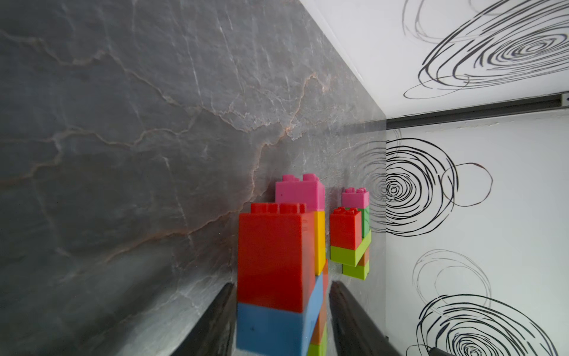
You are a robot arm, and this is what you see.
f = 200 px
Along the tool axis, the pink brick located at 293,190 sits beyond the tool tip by 5.8 cm.
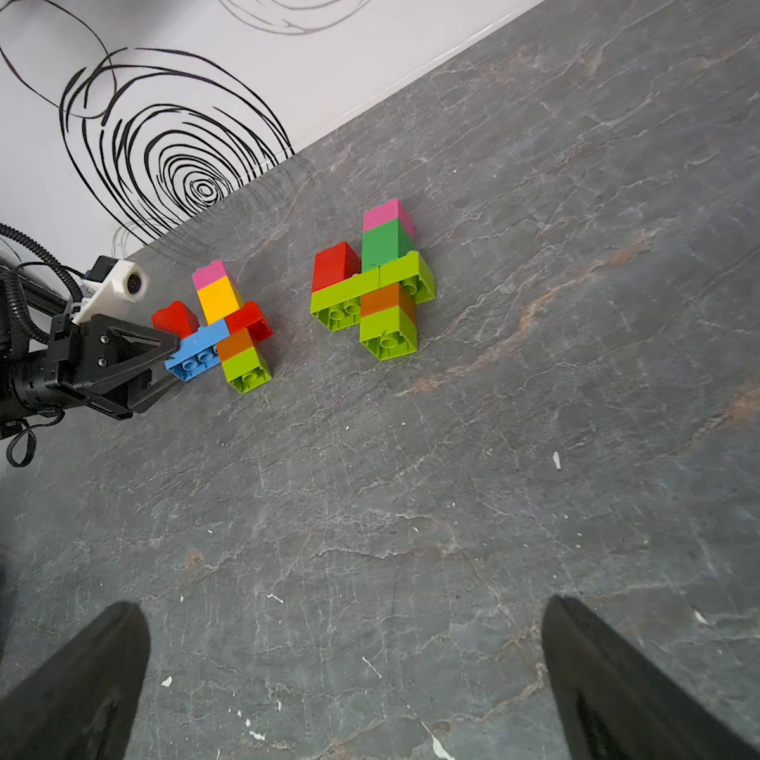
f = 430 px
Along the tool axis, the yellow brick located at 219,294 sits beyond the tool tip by 34.4 cm.
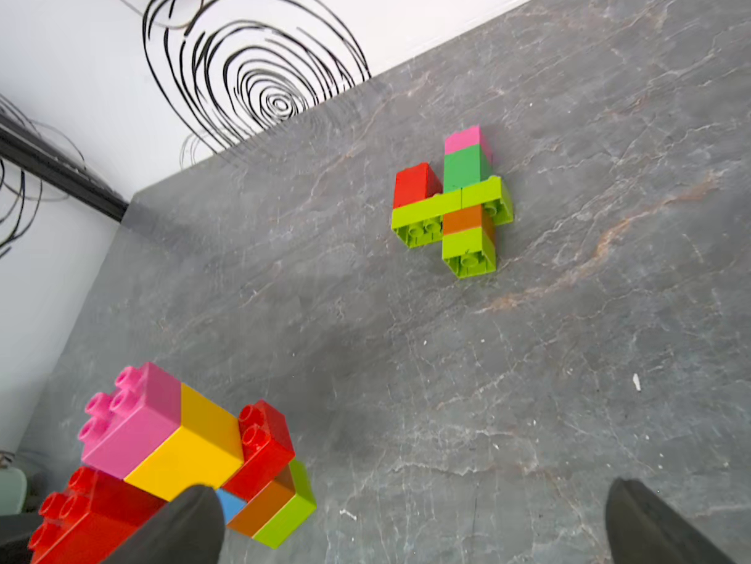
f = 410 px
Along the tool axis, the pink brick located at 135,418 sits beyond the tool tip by 6.3 cm.
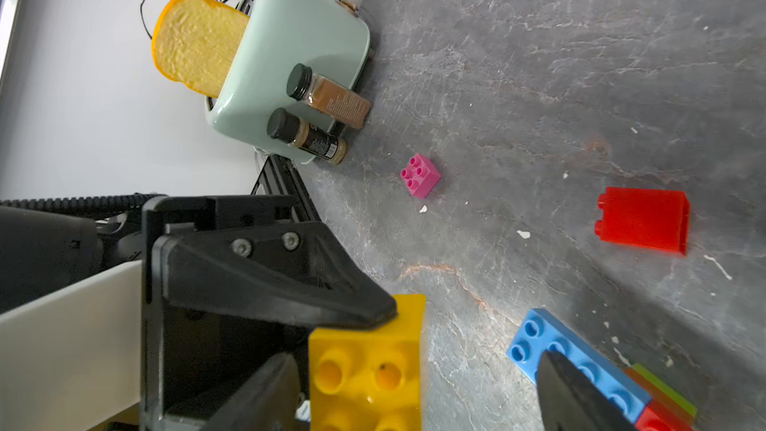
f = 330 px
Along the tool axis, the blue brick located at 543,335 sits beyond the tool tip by 6.6 cm.
